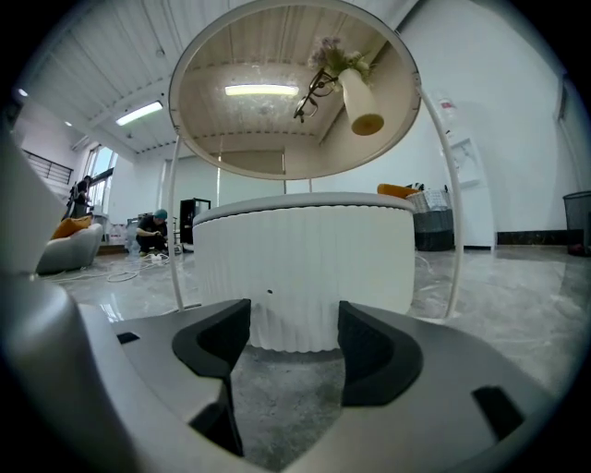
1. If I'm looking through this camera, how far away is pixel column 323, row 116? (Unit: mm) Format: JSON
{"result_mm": 280}
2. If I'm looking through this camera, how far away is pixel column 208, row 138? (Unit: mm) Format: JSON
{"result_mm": 287}
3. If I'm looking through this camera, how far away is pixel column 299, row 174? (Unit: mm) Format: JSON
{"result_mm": 572}
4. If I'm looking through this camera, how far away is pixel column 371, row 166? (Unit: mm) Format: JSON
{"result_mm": 1857}
